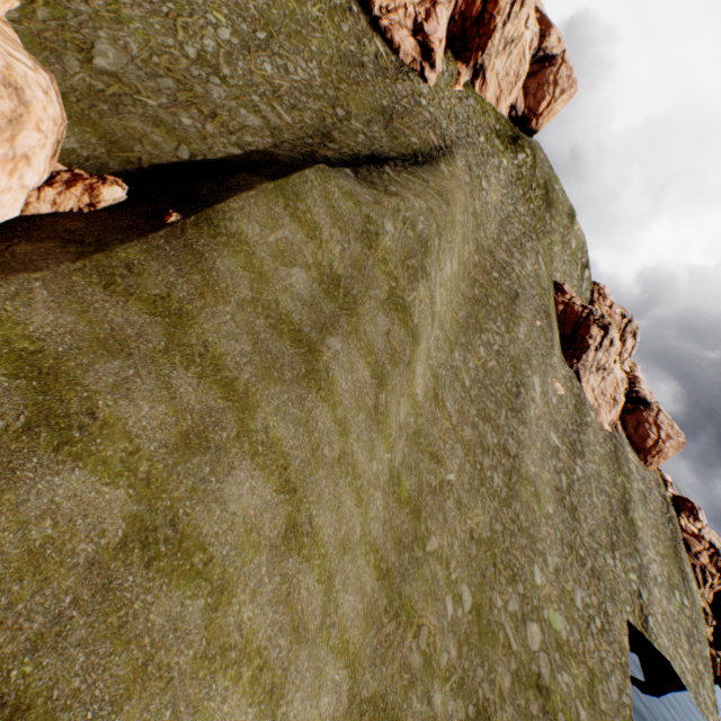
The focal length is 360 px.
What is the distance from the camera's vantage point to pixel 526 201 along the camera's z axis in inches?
1833

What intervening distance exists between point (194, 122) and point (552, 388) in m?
35.0

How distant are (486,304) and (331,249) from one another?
1924 centimetres

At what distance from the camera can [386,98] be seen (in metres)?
32.4

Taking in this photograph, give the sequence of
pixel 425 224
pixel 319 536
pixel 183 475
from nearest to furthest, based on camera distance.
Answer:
1. pixel 183 475
2. pixel 319 536
3. pixel 425 224

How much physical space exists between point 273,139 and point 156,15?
9.25 metres

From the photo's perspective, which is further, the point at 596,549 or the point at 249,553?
the point at 596,549

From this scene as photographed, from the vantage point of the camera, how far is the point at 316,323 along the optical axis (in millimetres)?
13672

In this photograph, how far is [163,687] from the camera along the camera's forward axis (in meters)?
7.22

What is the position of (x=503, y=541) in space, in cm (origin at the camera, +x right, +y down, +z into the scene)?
(844, 1071, 2136)

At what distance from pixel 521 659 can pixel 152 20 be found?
40166 mm

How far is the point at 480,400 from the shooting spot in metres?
25.0

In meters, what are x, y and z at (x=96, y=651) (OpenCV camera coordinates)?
(-4.97, 5.48, 6.79)

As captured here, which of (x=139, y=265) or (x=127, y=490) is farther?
(x=139, y=265)

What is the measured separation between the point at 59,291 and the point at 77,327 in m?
1.12

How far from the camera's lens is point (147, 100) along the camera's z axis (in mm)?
17938

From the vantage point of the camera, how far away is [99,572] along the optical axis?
7207mm

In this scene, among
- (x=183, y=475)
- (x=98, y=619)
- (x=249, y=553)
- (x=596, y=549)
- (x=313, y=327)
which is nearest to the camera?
(x=98, y=619)

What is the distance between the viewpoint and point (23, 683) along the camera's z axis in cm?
614

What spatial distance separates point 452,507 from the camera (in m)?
19.5

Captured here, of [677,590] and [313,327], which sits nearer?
[313,327]

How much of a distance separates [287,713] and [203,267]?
1273 cm

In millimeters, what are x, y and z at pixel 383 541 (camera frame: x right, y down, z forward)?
(984, 7708, 15367)
